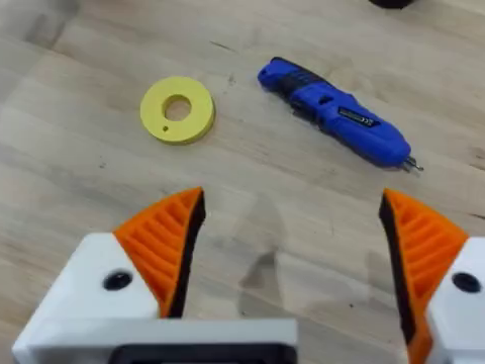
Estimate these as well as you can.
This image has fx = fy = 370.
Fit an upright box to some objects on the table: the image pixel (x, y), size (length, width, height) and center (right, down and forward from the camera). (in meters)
blue electric screwdriver: [336, 112], [0.215, 0.048, 0.045], [0.114, -0.074, 0.430] m

